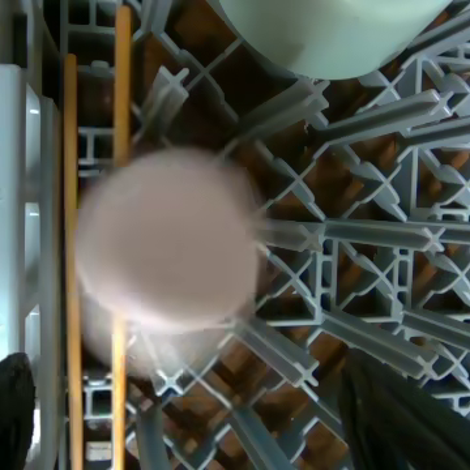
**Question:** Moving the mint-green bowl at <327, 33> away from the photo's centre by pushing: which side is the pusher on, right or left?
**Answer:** left

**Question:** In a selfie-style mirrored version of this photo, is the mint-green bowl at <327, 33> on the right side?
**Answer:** no

